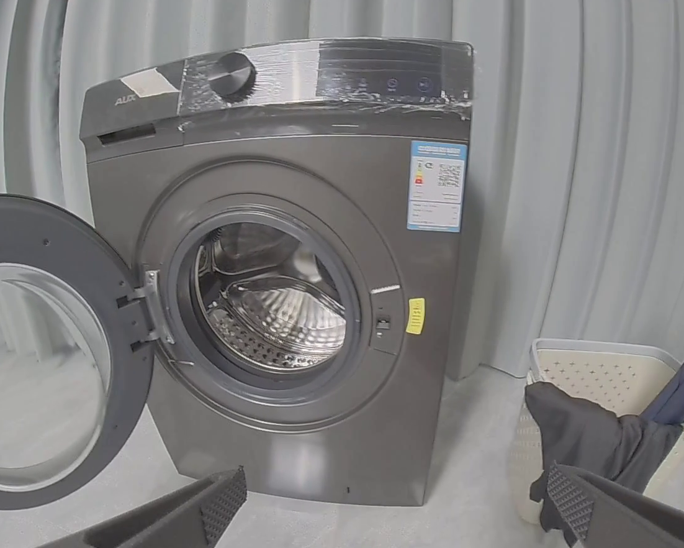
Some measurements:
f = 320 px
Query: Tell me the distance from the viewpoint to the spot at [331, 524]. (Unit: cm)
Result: 56.3 cm, roughly.
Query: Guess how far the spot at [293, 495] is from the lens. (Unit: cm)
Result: 61.6 cm, roughly.
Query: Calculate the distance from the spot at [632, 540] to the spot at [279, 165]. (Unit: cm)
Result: approx 44.8 cm
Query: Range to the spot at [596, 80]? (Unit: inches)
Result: It's 27.1 in away.
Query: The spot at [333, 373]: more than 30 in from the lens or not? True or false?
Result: false
